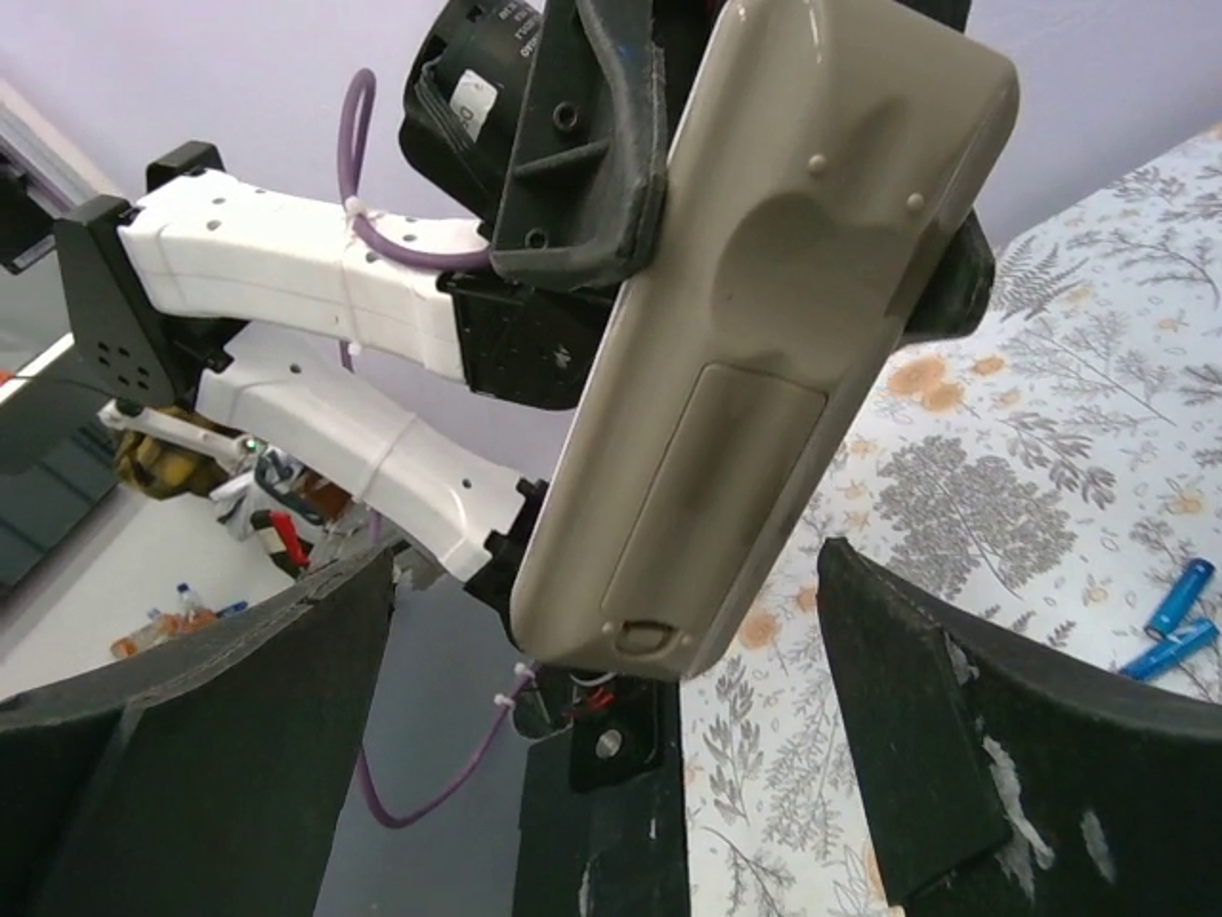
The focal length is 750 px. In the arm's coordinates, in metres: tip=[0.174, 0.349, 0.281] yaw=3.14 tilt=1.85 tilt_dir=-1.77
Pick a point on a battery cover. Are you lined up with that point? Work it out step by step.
Battery cover: pixel (716, 505)
Going straight down, the gripper lands at: (604, 563)
Gap right in the image ≈ 0.026 m
Gap up in the image ≈ -0.006 m, after correcting for the viewing angle (in raw pixels, the point is above the landing spot)
Image right, in the arm's axes = (cos(yaw), sin(yaw)) = (cos(3.14), sin(3.14)) = (-1.000, 0.002)
Image up, in the arm's axes = (-sin(yaw), cos(yaw)) = (-0.002, -1.000)
Move = gap right × image right + gap up × image up = 0.026 × (-1.000, 0.002) + (-0.006) × (-0.002, -1.000) = (-0.026, 0.006) m
Target = tip + move = (0.174, 0.349) + (-0.026, 0.006) = (0.148, 0.355) m
Length of the move = √((-0.026)² + 0.006²) = 0.027 m
Lined up (within 0.02 m)? 0.027 ≥ 0.02, so no
